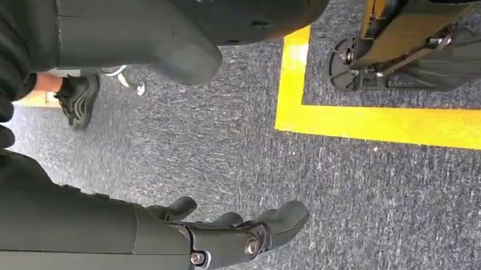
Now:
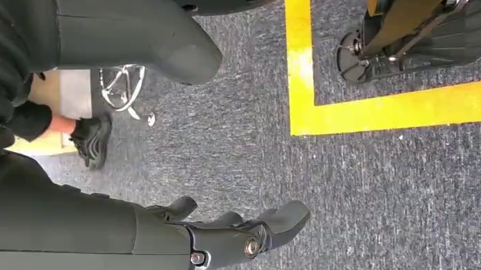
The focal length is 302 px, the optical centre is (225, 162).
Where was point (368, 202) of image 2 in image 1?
[335, 204]
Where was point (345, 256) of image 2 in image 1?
[306, 250]
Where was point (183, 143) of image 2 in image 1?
[170, 118]
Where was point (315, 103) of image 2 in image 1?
[303, 102]
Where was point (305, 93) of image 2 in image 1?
[294, 90]
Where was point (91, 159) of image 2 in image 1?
[75, 119]
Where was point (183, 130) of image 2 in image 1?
[172, 106]
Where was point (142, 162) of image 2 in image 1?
[127, 130]
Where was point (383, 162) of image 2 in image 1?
[355, 169]
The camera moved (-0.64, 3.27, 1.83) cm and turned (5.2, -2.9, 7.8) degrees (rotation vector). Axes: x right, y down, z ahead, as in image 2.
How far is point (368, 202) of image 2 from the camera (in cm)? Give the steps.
Same point in image 1: (335, 204)
Lens distortion: small
With the camera's turn undone = (335, 204) rotated by (-5.2, 2.9, -7.8) degrees = (361, 216)
Shift in y = 216 − 202 = 14 px
Pixels from centre = 216 − 162 = 54 px
Depth = (focal length × move down − pixels from centre × move ahead) / shift = (302 × 3.27 − 54 × 1.83) / 14 = (987.54 − 98.82) / 14 = 888.72 / 14 = 63.5 cm
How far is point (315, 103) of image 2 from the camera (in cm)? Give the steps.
Same point in image 1: (303, 102)
Lens distortion: small
With the camera's turn undone = (303, 102) rotated by (-5.2, 2.9, -7.8) degrees = (311, 118)
Shift in y = 118 − 103 = 15 px
Pixels from centre = 118 − 162 = -44 px
Depth = (focal length × move down − pixels from centre × move ahead) / shift = (302 × 3.27 − (-44) × 1.83) / 15 = (987.54 − (-80.52)) / 15 = 1068.06 / 15 = 71.2 cm
